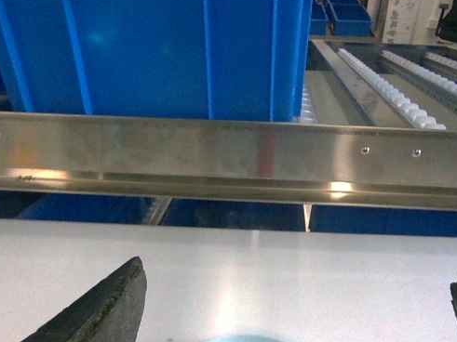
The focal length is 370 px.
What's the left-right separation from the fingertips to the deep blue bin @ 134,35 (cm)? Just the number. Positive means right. -14.3
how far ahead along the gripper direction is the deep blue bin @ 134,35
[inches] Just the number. 12.0
